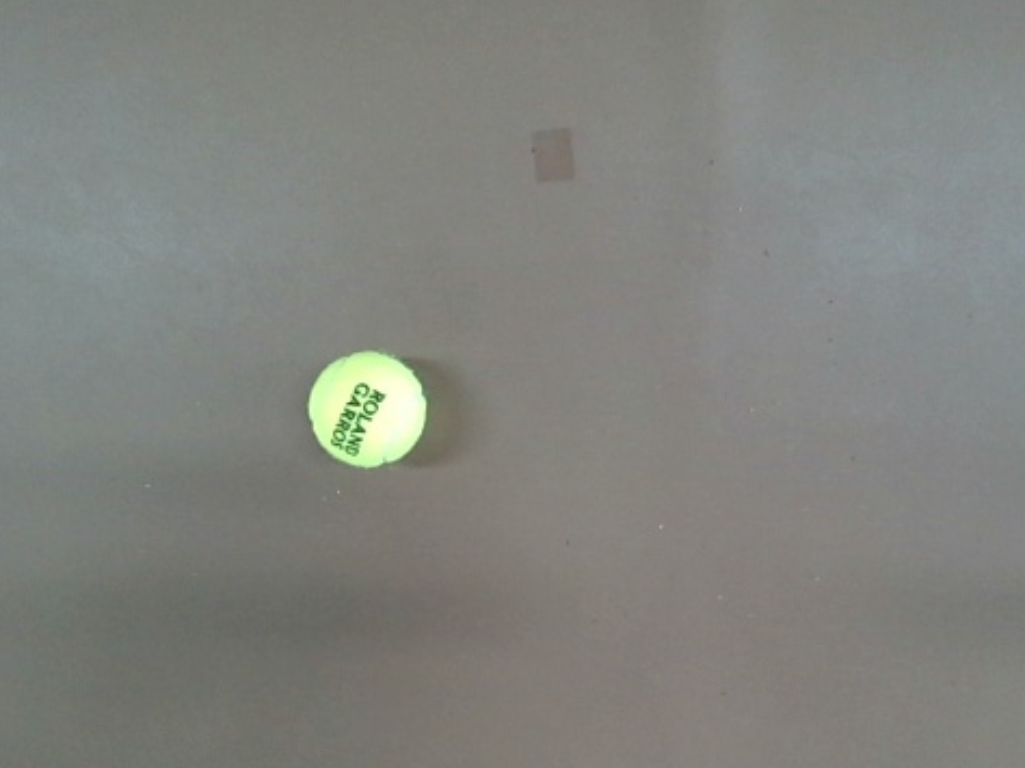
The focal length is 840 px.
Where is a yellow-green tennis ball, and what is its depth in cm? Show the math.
Position in the image: (368, 412)
Endpoints: (312, 428), (423, 391)
Apparent size = √((423 − 312)² + (428 − 391)²) = 117 px
Actual size ≈ 6.8 cm
Distance = focal length × actual size / apparent size = 840 × 6.8 / 117 = 48.8 cm
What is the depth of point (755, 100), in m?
0.500
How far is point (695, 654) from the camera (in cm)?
56.9
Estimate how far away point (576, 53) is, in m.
0.496
